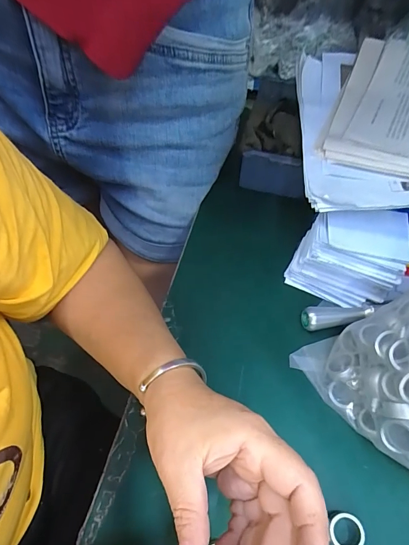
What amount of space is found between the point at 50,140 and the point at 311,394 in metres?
0.362

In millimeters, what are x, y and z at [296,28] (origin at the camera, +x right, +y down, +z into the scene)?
(399, -1035, 1693)

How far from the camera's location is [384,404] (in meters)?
0.232

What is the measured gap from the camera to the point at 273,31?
174.6cm

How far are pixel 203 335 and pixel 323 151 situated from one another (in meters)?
0.194

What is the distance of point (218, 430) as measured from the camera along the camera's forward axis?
0.175 metres

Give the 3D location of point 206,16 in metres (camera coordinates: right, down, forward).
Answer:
(0.001, -0.201, 0.313)

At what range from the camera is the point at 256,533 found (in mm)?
170

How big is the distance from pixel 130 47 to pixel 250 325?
1.154 ft

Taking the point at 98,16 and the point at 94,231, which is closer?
the point at 94,231

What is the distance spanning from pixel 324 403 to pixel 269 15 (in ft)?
6.222

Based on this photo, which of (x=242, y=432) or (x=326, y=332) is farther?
(x=326, y=332)

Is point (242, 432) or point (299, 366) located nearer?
point (242, 432)

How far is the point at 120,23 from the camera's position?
15.80 inches

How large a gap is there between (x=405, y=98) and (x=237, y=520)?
396 mm

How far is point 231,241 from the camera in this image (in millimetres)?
387

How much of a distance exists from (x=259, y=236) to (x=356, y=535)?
286mm

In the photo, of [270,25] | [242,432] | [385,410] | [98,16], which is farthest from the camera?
[270,25]

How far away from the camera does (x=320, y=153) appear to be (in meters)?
0.323

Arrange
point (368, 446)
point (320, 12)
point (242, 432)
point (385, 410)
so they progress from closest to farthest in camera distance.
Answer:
point (242, 432)
point (385, 410)
point (368, 446)
point (320, 12)

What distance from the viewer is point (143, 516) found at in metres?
0.222

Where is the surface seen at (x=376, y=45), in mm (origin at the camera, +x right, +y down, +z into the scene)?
(178, -229, 402)

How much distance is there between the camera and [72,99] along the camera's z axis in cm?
34.7
